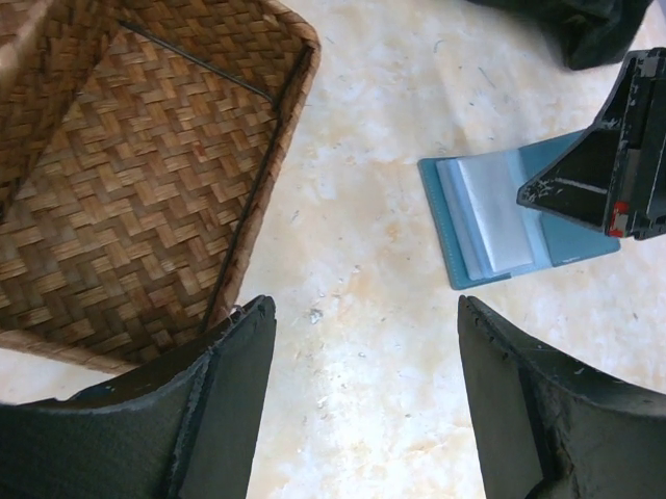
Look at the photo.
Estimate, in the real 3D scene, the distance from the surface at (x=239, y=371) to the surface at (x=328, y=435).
17.4 centimetres.
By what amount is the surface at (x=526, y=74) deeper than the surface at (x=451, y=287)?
9.4 centimetres.
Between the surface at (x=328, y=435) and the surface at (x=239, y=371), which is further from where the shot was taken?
The surface at (x=328, y=435).
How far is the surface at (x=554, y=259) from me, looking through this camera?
35.5 centimetres.
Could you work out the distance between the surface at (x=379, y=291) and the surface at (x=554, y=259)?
16.0 centimetres.
